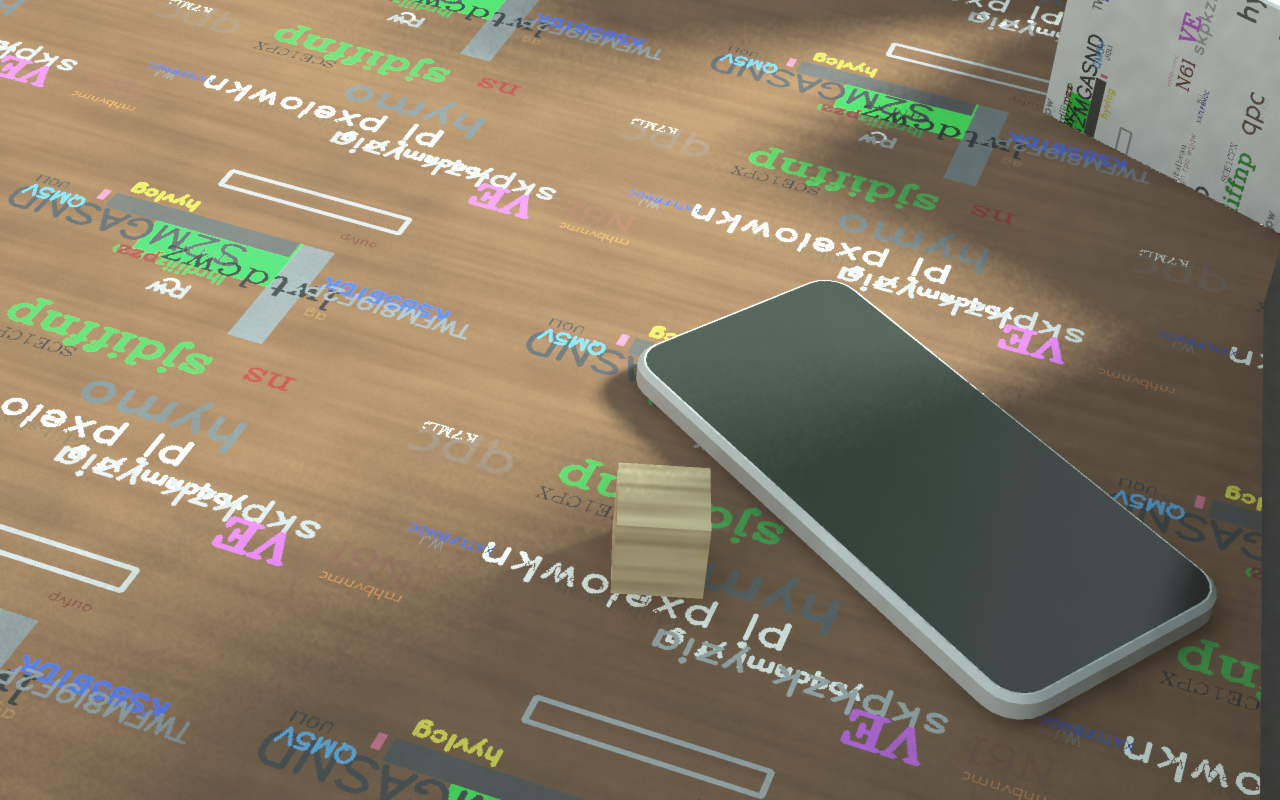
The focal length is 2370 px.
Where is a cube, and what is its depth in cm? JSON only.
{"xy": [661, 530], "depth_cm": 54.3}
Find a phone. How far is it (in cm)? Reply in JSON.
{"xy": [928, 497], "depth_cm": 57.8}
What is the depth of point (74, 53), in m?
0.719
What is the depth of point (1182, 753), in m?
0.530
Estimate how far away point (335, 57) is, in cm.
72.8
